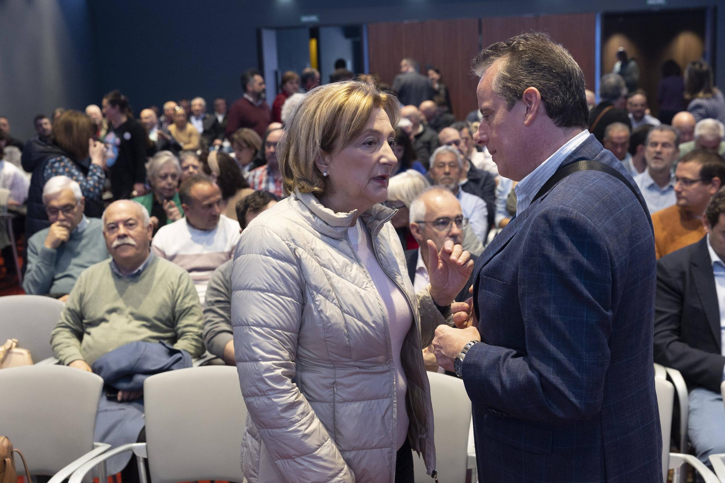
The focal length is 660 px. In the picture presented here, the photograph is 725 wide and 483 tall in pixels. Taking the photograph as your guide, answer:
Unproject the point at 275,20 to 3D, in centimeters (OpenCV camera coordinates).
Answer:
(-178, -452, 1357)

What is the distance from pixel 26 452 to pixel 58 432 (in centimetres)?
14

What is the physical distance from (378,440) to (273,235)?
20.7 inches

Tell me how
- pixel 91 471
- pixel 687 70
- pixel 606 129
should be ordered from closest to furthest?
pixel 91 471
pixel 606 129
pixel 687 70

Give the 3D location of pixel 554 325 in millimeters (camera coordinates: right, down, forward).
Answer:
(325, 142, 1124)

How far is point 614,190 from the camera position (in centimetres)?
119

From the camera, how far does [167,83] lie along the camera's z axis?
14.4 meters

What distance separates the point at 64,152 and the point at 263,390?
409cm

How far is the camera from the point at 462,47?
13.0 m

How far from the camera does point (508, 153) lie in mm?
1298

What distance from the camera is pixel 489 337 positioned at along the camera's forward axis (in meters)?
1.31

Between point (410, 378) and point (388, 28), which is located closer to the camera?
point (410, 378)

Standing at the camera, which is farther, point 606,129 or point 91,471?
point 606,129

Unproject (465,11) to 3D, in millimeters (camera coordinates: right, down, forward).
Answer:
(2007, -4487, 12906)

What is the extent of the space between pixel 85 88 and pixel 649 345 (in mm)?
14704

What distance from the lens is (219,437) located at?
225 centimetres

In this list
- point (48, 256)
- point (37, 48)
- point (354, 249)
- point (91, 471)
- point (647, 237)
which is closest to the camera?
point (647, 237)

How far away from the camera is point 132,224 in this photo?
3.16m

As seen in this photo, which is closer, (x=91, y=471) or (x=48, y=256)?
(x=91, y=471)

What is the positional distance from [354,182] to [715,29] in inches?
513

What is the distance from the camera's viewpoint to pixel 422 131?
7066 millimetres

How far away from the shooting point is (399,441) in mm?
1632

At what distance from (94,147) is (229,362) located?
276 centimetres
